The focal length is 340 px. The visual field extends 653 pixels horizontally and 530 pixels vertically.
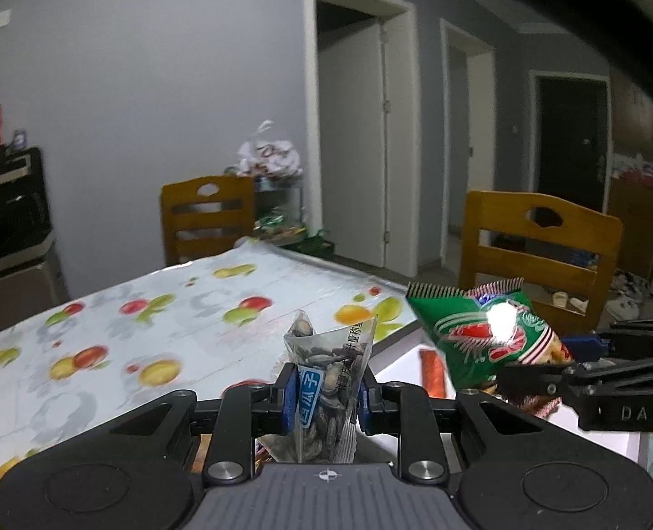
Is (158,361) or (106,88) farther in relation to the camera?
(106,88)

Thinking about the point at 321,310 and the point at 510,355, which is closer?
the point at 510,355

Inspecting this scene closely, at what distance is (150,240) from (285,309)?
113.1cm

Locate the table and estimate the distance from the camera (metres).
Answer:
(138,323), 0.486 metres

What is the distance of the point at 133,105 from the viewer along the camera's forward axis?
3.819 ft

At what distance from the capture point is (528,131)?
10.654ft

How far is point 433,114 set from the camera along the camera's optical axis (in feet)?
7.520

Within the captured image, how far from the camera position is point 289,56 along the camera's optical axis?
153.2 centimetres

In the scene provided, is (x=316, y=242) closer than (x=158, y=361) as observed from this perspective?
No

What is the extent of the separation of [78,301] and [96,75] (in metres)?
1.086

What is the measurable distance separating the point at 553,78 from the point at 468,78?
44.77 inches

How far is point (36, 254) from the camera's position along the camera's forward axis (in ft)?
2.653

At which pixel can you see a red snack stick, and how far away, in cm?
[431, 371], 34.1 cm

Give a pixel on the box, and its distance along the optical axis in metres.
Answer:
(398, 360), 0.379 metres

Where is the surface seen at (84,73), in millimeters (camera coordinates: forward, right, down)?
(981, -999, -821)

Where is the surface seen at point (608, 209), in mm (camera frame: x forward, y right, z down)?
(2524, 2832, -628)

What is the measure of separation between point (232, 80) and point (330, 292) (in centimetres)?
132.2

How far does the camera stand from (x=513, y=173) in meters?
3.278

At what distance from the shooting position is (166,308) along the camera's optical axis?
53.7 centimetres

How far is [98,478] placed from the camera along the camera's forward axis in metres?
0.045
